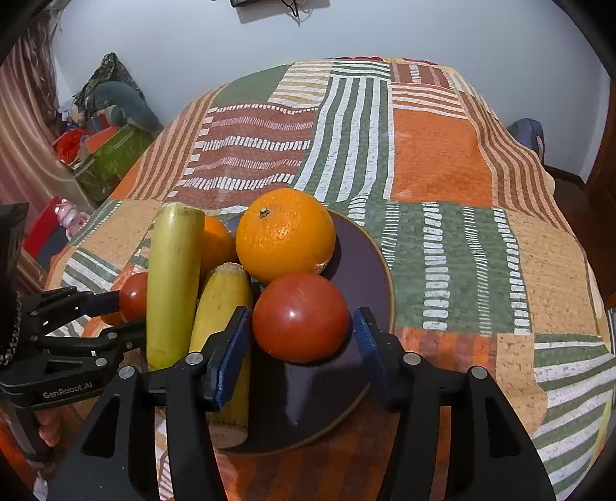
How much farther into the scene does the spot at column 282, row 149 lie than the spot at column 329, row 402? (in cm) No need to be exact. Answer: About 19 cm.
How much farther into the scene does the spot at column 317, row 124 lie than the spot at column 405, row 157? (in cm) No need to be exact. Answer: About 6 cm.
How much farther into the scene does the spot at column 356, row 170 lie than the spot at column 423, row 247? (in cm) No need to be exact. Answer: About 8 cm.
